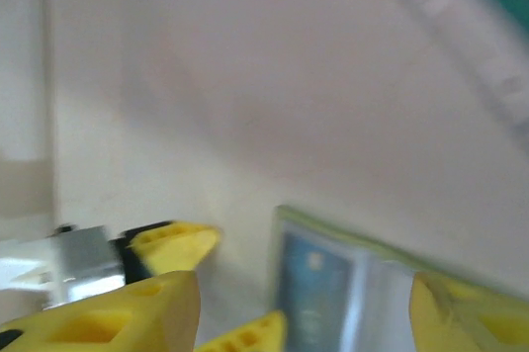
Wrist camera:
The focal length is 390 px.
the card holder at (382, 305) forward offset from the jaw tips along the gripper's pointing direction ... 84 millimeters
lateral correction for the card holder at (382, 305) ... right
